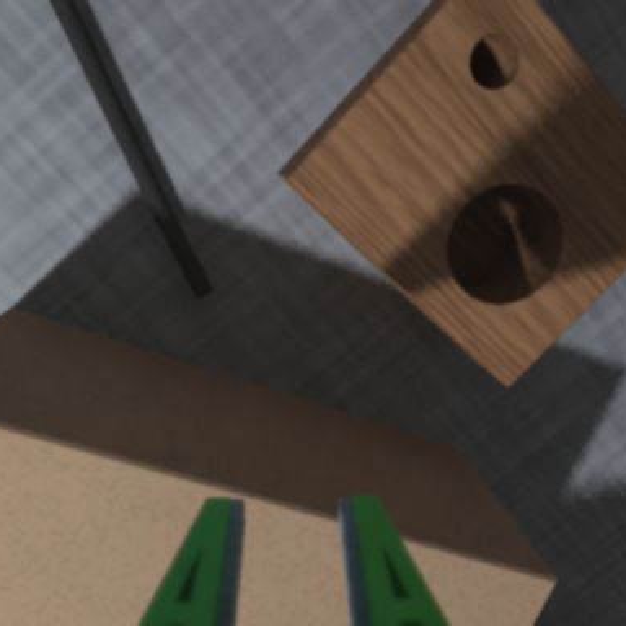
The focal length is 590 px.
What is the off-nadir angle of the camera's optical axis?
~17°.
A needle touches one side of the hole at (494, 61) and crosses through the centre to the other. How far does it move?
~0.5 inches.
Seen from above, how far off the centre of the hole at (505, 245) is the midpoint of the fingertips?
~2.8 inches.
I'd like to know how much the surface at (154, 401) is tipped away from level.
~90°.
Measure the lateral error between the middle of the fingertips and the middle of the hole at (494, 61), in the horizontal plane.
~3.8 inches.
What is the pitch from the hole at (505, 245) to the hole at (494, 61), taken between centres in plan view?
~1.7 inches.
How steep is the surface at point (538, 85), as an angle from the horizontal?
~0°.
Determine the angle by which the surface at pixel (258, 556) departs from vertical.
~90°.
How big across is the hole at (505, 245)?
~1.2 inches.
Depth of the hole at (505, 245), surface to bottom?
~1.2 inches.
